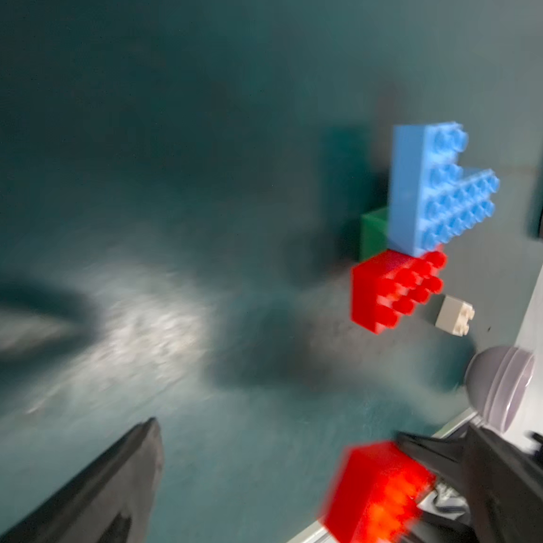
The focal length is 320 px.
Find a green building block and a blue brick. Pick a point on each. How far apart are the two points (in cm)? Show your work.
Green building block: pixel (372, 240), depth ≈ 19.0 cm
Blue brick: pixel (439, 200), depth ≈ 17.0 cm
Offset across the image ≈ 3.7 cm
Depth offset = 19.0 − 17.0 = 2.0 cm
Straight-line distance = √(offset across the image² + depth offset²) = √(3.7² + 2.0²) = 4.2 cm
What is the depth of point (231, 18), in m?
0.109
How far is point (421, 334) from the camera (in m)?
0.305
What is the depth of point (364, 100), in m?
0.165
